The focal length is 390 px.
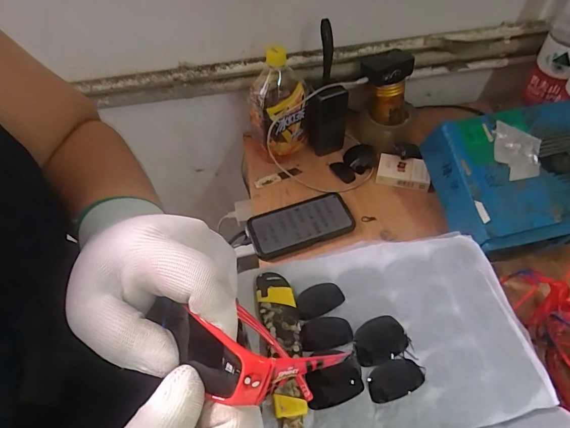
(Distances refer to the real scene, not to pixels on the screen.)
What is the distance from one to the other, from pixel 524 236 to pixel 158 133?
61.3 cm

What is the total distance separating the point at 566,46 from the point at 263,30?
0.498 meters

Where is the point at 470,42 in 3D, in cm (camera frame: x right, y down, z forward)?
(34.2, -31.6, 71.0)

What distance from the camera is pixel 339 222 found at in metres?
0.612

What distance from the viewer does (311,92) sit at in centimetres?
63.8

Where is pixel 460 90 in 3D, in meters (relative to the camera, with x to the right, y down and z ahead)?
(0.360, -0.254, 0.792)

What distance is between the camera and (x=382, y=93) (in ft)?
2.170

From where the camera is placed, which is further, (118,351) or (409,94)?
(409,94)

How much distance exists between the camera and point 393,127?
69.1 cm

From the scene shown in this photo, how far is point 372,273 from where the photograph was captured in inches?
17.40

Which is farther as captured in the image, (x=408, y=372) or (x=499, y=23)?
(x=499, y=23)

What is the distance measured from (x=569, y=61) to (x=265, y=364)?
0.746 meters

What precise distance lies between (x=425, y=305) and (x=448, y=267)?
58mm

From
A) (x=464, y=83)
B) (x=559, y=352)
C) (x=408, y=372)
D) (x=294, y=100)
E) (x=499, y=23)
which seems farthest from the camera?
(x=464, y=83)

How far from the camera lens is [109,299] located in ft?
0.633

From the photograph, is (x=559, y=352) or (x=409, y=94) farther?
(x=409, y=94)

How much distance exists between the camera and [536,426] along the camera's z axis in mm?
344

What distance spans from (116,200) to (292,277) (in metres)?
0.217

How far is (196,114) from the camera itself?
0.704 meters

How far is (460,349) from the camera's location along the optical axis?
38.4 centimetres

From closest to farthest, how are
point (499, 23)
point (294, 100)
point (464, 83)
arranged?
point (294, 100)
point (499, 23)
point (464, 83)

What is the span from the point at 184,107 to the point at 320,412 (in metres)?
0.540

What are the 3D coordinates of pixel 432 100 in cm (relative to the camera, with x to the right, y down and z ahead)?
(31.3, -23.9, 81.6)
